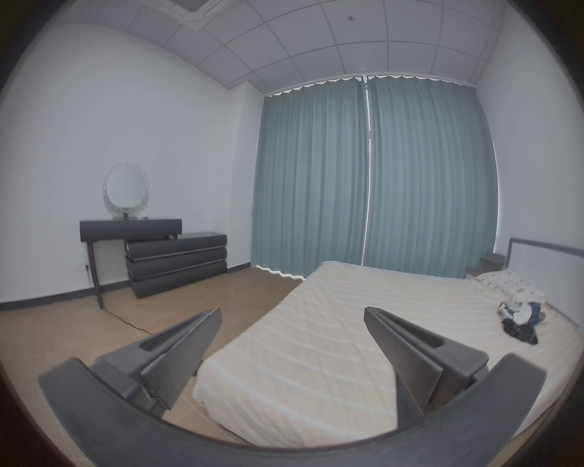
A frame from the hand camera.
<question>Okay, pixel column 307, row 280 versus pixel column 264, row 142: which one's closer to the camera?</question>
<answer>The nearer one is pixel column 307, row 280.</answer>
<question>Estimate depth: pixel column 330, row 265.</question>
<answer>Pixel column 330, row 265 sits about 4.7 ft away.</answer>
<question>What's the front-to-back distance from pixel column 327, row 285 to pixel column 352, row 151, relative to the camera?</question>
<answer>2.4 ft farther.</answer>
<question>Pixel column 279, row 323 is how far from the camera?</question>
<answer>It's about 1.9 ft away.</answer>
